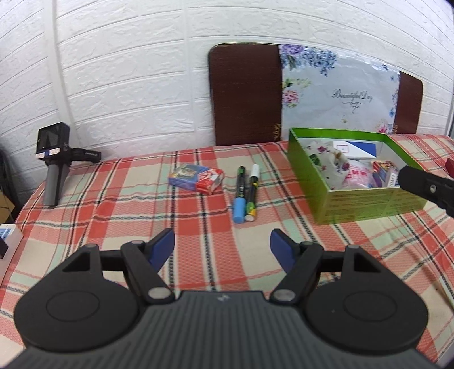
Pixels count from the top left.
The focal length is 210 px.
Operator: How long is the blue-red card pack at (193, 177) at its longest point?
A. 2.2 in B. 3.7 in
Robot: B
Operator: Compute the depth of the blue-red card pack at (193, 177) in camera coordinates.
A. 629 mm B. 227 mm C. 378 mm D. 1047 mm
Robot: C
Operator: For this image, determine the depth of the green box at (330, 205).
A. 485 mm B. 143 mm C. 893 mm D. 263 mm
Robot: D
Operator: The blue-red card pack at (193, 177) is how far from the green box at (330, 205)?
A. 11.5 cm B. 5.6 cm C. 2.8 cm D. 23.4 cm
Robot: D
